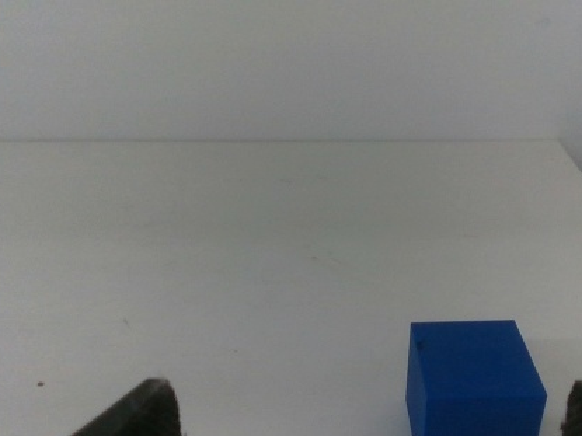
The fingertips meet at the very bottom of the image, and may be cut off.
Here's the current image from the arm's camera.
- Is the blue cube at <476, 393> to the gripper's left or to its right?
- right
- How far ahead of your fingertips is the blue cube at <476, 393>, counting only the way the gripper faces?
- about 12.2 centimetres
